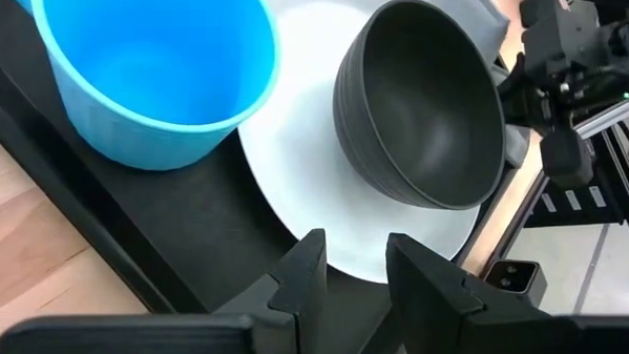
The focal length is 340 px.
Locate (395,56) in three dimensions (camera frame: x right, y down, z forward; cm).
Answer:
(6.3, -9.3, 26.2)

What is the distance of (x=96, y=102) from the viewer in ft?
0.392

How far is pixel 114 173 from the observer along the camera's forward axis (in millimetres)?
187

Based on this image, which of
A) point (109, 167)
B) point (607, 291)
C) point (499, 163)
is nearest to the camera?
point (109, 167)

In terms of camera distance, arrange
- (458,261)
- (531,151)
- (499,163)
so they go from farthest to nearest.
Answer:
(531,151) → (458,261) → (499,163)

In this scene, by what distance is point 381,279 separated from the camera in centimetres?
24.4

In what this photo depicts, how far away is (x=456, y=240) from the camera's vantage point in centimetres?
29.1

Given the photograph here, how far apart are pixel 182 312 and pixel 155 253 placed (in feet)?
0.116

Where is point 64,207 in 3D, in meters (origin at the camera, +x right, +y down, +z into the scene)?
(-0.124, 0.015, 0.171)

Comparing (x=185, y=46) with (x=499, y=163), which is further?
(x=499, y=163)

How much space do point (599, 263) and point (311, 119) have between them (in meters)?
2.447

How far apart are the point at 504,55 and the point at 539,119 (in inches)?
7.28

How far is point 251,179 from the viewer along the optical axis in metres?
0.225

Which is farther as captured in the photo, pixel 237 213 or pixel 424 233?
pixel 424 233

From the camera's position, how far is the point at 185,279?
19.4cm

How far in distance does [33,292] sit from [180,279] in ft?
0.209

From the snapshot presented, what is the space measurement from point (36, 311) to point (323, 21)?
0.267m

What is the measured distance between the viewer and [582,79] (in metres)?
0.276

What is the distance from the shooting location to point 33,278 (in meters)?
0.161

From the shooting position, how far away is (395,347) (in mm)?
255

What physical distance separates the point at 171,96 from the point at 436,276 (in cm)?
18.2

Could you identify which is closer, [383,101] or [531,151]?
[383,101]

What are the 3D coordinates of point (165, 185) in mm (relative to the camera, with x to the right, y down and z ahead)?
(-86, 5, 199)
